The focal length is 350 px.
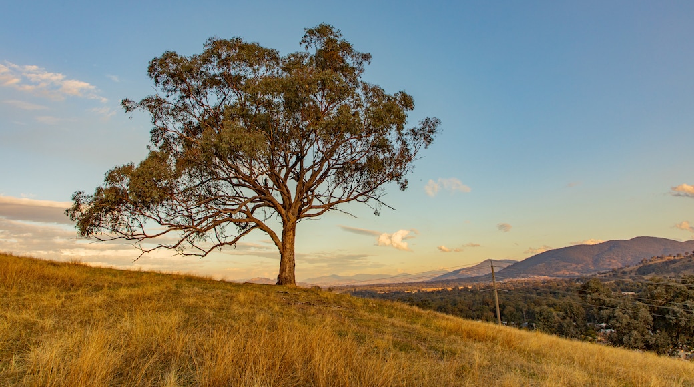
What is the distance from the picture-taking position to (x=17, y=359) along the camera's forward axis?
12.8 ft

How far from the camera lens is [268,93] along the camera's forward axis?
17.6m

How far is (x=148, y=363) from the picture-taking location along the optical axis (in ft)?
12.5

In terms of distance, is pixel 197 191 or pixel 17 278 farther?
pixel 197 191

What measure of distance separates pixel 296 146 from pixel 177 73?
7.85m

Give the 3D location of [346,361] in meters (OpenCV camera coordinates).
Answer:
(0.00, 2.11, 4.40)

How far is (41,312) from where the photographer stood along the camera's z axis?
6.31 metres

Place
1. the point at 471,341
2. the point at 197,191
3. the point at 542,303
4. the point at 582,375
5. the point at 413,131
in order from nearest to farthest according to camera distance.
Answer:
the point at 582,375 < the point at 471,341 < the point at 197,191 < the point at 413,131 < the point at 542,303

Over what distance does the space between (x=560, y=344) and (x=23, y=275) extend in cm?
1614

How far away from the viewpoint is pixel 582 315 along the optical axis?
47844 mm

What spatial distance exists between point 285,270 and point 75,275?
9.31m

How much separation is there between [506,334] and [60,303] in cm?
1119

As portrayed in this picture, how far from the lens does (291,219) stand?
62.4 ft

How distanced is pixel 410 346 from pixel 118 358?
5131 millimetres

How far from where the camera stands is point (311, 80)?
1783cm

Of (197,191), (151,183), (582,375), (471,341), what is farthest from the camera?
(197,191)

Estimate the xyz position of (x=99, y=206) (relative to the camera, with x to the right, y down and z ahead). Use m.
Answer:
(-10.66, 0.56, 15.05)

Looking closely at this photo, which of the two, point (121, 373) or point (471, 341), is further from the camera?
point (471, 341)

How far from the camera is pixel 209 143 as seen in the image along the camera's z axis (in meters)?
15.9

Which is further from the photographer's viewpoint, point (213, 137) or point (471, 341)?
point (213, 137)

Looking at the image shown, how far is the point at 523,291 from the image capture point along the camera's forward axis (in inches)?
3098

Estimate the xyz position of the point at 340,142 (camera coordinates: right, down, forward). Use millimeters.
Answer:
(-352, -2835, 19391)

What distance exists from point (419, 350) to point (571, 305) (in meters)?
53.8
